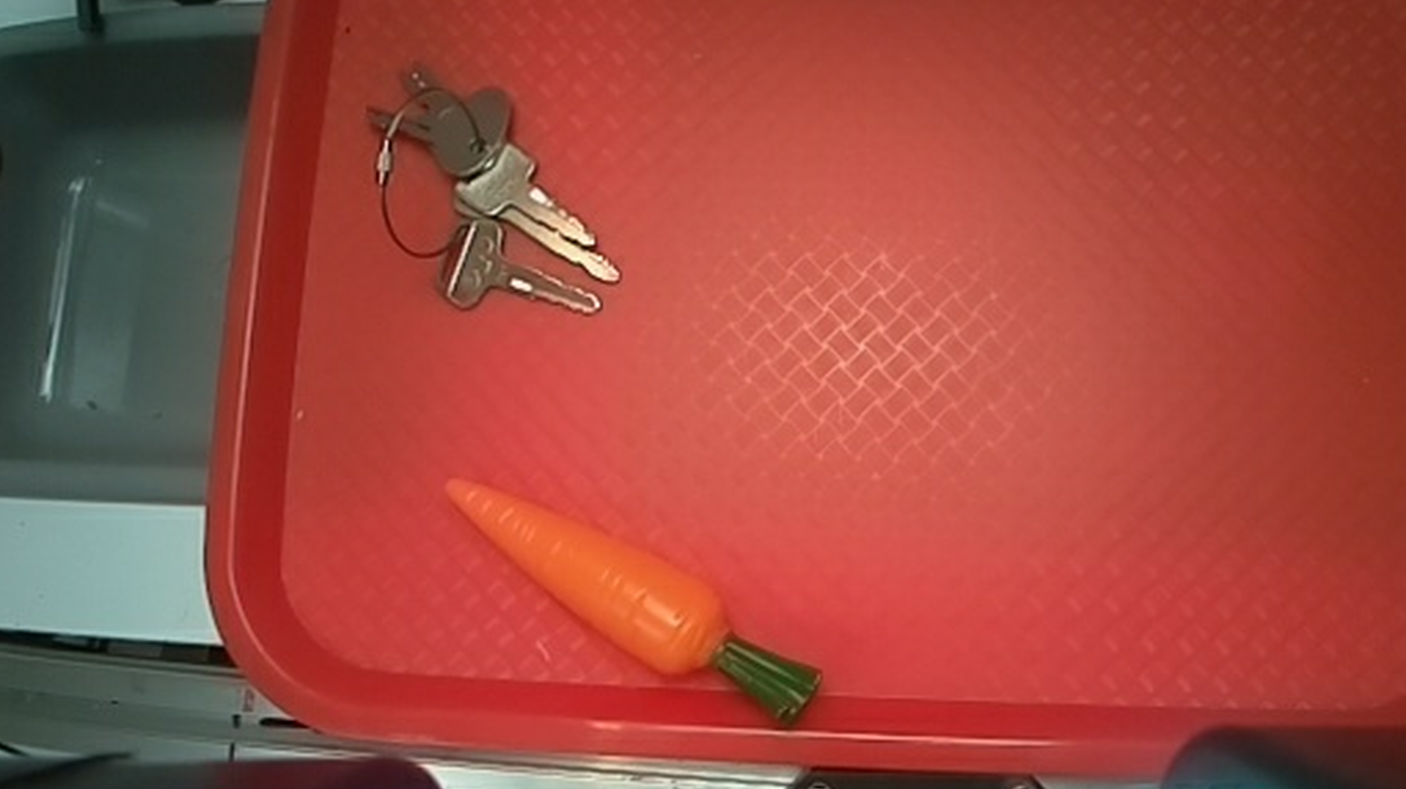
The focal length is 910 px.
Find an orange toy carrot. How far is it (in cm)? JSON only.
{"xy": [603, 586], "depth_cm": 27.2}
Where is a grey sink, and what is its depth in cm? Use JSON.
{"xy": [81, 284], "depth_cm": 32.0}
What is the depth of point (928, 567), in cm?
28.2
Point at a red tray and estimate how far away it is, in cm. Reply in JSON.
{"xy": [1099, 312], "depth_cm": 28.8}
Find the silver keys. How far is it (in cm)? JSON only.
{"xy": [482, 202], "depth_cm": 29.8}
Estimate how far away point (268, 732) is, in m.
0.288
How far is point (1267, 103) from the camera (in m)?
0.293
